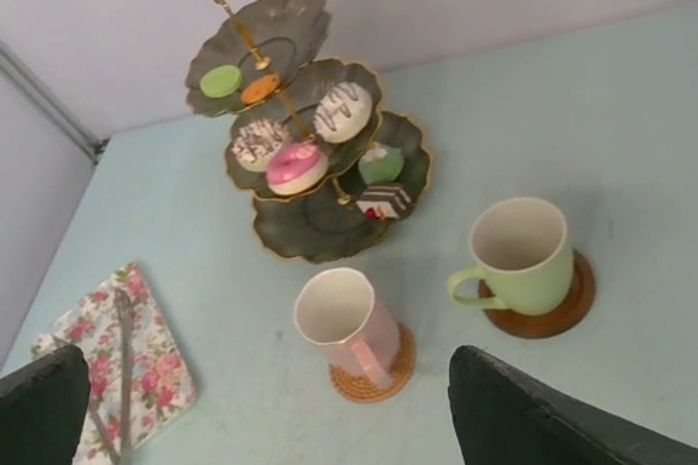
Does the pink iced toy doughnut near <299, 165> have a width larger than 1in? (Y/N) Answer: Y
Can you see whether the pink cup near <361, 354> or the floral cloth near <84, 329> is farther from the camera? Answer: the floral cloth
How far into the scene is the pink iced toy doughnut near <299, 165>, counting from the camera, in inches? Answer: roughly 25.4in
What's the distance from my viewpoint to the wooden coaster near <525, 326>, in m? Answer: roughly 0.594m
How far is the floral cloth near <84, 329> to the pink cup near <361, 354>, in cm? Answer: roughly 50.8cm
